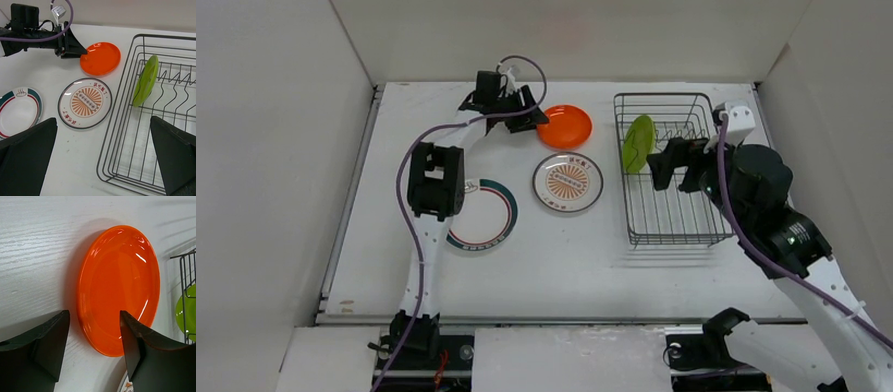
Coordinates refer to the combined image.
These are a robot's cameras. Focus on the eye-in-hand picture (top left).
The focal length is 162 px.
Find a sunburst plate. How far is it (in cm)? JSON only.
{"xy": [85, 102], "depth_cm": 52.4}
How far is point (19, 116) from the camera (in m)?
0.545
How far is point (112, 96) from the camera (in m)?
0.522
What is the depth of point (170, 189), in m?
0.101
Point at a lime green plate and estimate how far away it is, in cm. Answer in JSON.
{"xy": [146, 80], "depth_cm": 42.7}
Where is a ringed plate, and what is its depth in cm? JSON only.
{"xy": [15, 112], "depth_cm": 55.5}
